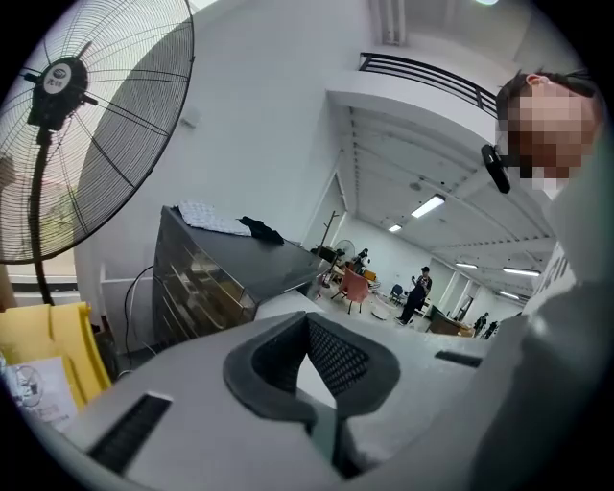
Input: Please report the distance between the lens and the spot at (375, 286).
Output: about 4799 mm
Input: Does the spot at (254, 170) lie farther from the camera than the spot at (349, 152)? True or false?
Output: false
Input: Measure how much further back the spot at (409, 268) is relative to the spot at (295, 107).
Output: about 3617 mm
Input: Which one is more in the foreground, the spot at (275, 268) or the spot at (251, 207)?
Output: the spot at (275, 268)
Input: If you stretched a string from the spot at (295, 107) straight to the spot at (254, 170), how long would it be?
Output: about 649 mm
Input: distance the spot at (275, 268) and the spot at (251, 207)
Output: about 911 mm
